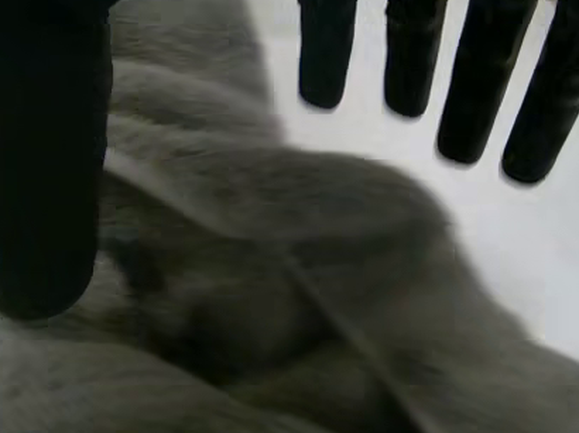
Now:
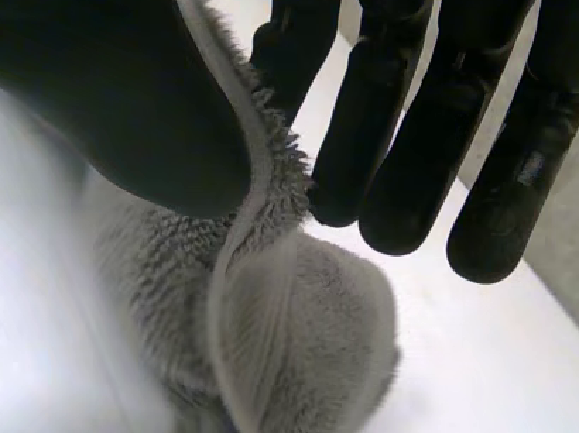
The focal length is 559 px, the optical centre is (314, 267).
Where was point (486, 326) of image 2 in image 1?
out of view
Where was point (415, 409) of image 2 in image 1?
out of view
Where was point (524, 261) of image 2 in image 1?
out of view
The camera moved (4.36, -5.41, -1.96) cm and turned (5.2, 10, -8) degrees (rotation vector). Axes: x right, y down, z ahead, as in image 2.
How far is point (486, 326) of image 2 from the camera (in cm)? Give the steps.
Same point in image 1: out of view, so can't triangulate
Depth by eye ≈ 49.7 cm
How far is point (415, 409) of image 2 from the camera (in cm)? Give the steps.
Same point in image 1: out of view, so can't triangulate
Depth by eye ≈ 36.2 cm
